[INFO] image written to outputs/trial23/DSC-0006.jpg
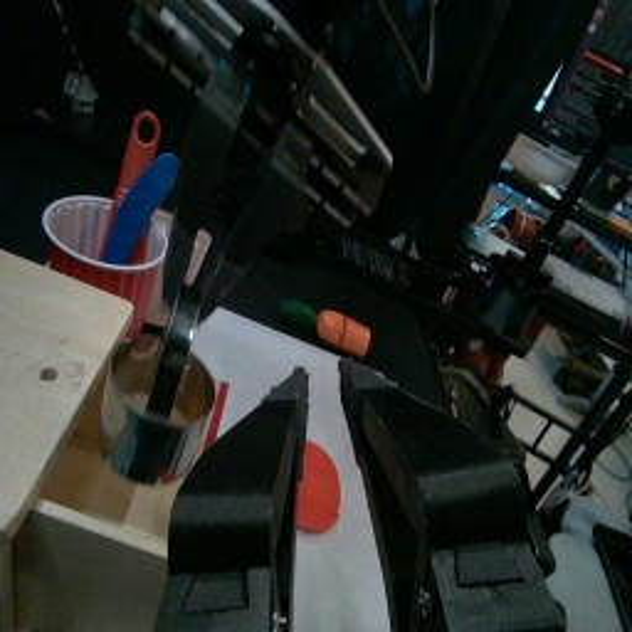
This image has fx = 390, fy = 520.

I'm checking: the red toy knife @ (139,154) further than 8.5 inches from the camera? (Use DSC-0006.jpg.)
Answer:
Yes
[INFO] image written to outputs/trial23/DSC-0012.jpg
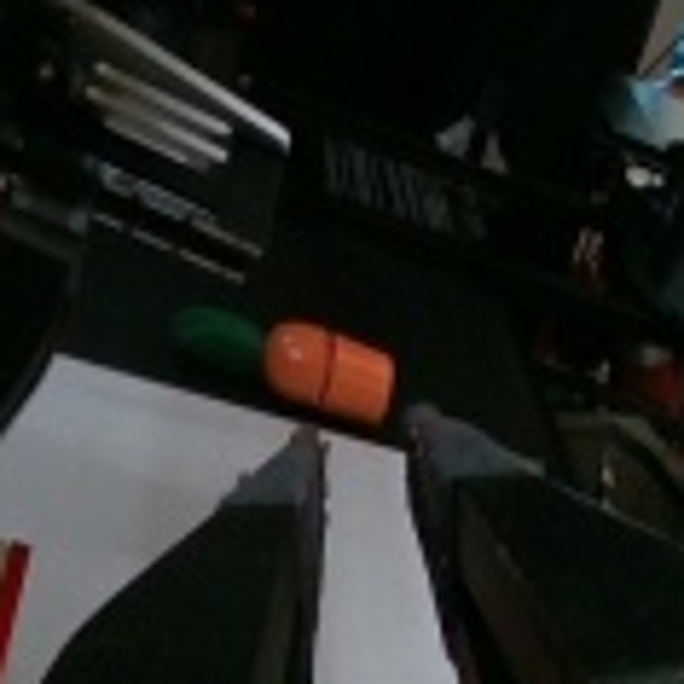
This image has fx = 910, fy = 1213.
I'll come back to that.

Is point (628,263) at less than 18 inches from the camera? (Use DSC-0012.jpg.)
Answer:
No
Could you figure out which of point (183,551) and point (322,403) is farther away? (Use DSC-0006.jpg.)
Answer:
Point (322,403)
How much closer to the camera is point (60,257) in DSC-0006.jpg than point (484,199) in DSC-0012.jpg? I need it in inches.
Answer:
21.1 inches
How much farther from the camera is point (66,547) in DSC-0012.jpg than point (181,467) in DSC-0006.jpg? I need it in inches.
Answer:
6.0 inches
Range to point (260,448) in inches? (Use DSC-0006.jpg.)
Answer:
~3.5 inches
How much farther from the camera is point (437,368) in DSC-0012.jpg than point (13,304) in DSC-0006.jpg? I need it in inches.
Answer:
14.3 inches
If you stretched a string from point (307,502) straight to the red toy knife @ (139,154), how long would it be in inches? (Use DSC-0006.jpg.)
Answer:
~10.4 inches
